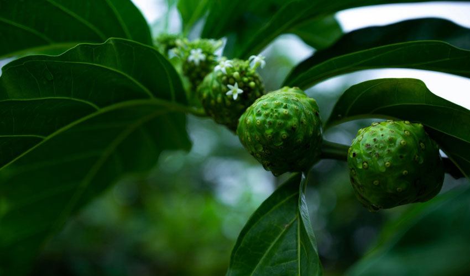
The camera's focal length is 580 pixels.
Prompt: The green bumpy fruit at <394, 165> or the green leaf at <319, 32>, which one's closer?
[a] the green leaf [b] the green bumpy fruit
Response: [b]

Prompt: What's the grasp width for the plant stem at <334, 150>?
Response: 7 mm.

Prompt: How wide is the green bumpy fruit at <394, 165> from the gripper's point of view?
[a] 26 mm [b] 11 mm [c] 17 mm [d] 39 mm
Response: [d]

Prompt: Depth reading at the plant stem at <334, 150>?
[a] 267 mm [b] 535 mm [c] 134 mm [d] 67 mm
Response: [a]

